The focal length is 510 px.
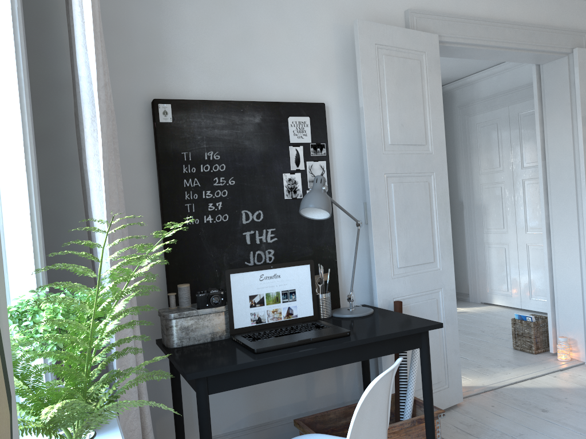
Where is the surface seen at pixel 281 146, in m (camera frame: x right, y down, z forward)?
(-0.06, -0.45, 2.74)

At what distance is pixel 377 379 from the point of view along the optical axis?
1.44 m

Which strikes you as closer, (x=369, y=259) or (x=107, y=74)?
(x=107, y=74)

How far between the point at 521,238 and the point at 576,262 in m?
1.92

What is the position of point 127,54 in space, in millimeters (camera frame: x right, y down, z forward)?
(-805, -850, 2466)

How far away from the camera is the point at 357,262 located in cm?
300

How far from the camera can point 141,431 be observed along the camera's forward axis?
1739 mm

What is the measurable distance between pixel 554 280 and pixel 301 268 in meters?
2.61

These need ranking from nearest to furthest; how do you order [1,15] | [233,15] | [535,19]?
[1,15] → [233,15] → [535,19]

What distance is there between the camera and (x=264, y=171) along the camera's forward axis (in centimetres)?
270

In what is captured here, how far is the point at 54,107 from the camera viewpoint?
233 centimetres

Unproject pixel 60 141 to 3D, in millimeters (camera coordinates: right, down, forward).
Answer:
(-1073, -403, 2341)

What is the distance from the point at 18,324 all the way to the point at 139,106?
1412 millimetres

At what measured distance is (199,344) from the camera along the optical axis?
2218 millimetres

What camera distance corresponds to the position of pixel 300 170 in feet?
9.15

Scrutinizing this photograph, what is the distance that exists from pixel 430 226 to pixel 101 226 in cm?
203

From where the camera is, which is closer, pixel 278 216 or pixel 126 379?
pixel 126 379

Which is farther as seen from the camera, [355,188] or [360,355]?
[355,188]

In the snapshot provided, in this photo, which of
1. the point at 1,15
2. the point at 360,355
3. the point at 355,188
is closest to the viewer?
the point at 1,15

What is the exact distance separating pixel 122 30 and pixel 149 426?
5.96ft

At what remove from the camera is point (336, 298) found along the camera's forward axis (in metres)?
2.87

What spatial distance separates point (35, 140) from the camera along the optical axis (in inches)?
90.5

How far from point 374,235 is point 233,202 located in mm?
817
